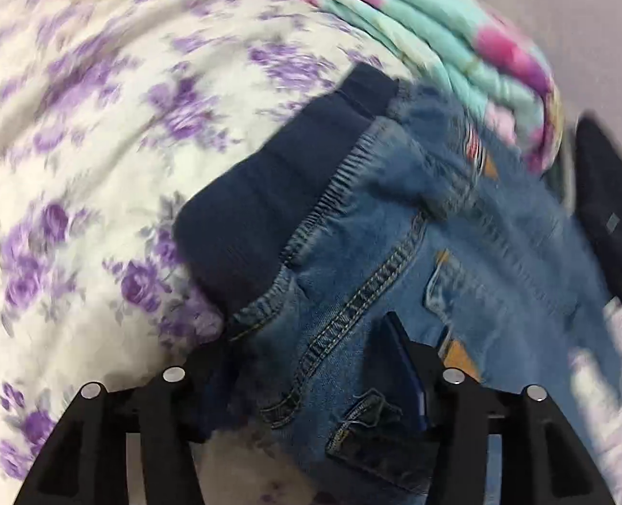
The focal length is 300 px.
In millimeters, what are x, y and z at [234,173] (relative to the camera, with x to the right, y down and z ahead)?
(-34, -35, 126)

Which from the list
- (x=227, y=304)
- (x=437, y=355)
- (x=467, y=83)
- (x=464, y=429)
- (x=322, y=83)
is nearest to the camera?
(x=464, y=429)

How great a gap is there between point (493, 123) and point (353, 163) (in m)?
0.228

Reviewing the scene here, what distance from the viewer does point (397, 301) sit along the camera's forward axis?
11.5cm

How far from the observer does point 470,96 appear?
0.815ft

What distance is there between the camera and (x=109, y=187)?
0.356ft

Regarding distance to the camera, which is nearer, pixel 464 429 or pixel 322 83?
pixel 464 429

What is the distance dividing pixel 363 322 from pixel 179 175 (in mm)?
105

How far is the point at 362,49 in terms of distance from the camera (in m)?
0.257

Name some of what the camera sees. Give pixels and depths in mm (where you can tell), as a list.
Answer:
- purple-flowered bedspread (53, 171)
- dark navy waistband (268, 199): 122 mm

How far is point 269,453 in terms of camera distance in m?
0.095

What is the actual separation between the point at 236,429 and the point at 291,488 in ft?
0.118

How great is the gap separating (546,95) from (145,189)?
1.185ft

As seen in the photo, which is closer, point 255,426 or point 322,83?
point 255,426

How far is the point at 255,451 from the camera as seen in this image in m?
0.094

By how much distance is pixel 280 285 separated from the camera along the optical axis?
10.7 centimetres

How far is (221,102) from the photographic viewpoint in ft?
0.506

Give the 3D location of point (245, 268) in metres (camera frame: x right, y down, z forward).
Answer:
(-0.024, 0.006, 0.108)
